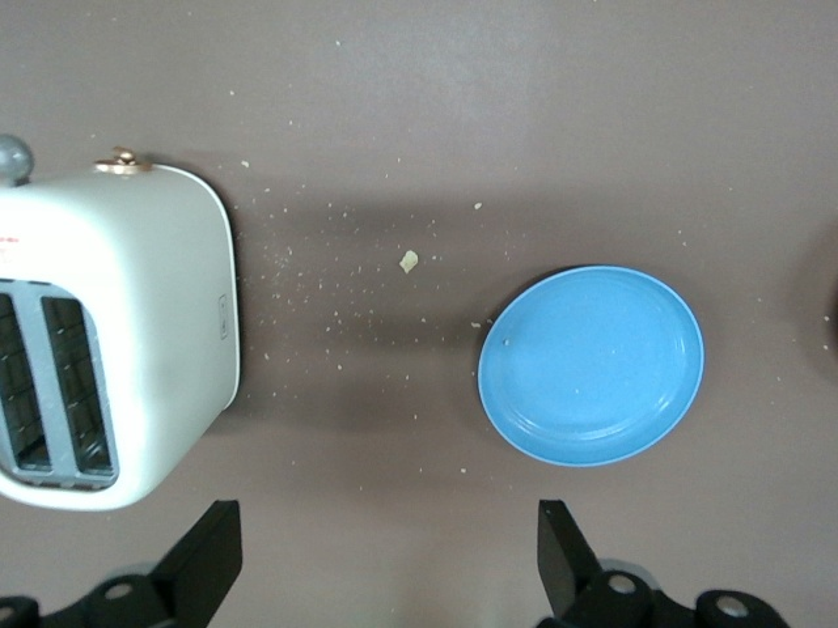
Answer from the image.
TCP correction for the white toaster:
left: 16.9 centimeters and up: 4.8 centimeters
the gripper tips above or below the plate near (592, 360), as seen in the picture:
below
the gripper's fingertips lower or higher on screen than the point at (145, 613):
higher
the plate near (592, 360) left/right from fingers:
right: 16.4 centimeters
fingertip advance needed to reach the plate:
29.9 centimeters
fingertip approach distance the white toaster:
13.9 centimeters
